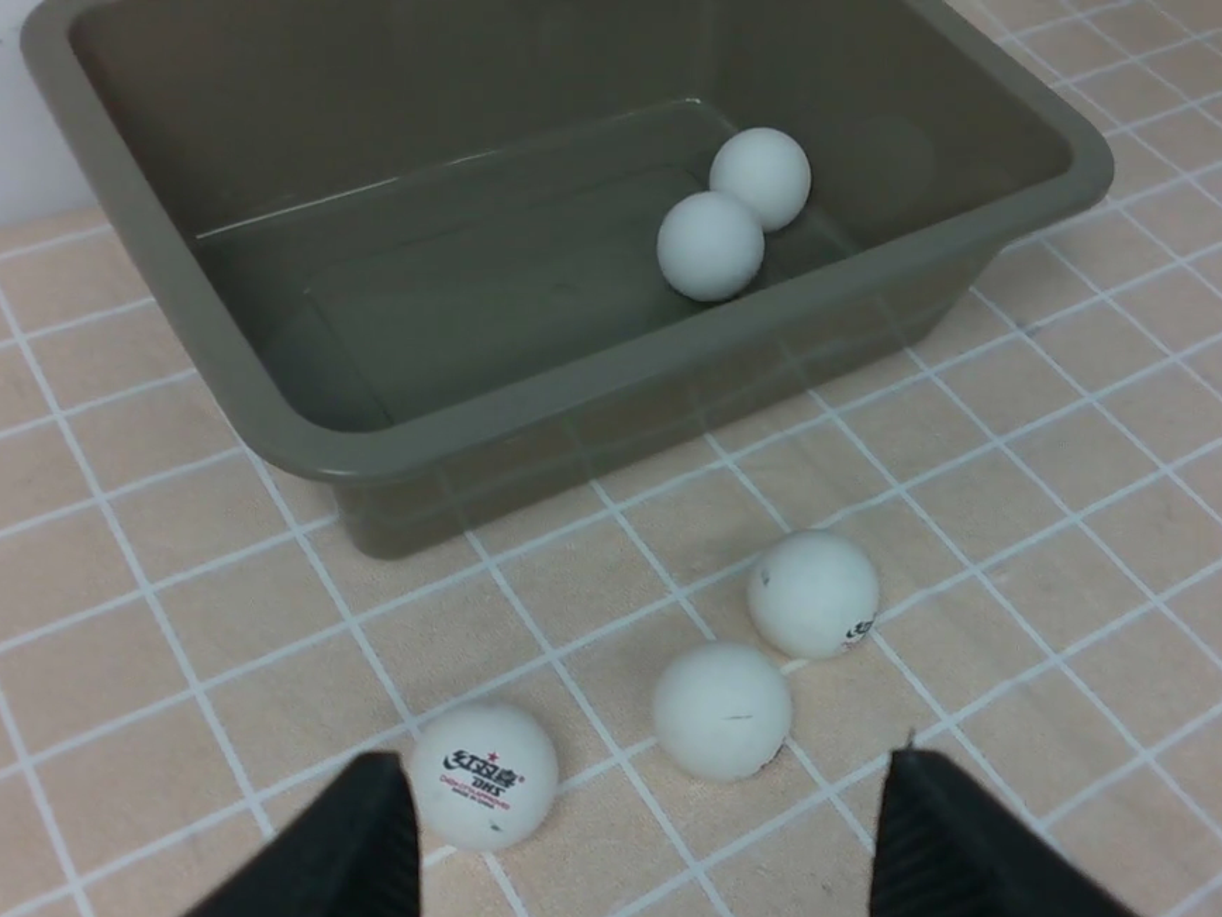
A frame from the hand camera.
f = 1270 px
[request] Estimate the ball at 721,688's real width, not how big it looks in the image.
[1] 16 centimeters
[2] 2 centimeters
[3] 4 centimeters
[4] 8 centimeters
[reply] 3
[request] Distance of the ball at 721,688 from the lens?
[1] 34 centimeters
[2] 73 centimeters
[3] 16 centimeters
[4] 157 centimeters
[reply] 1
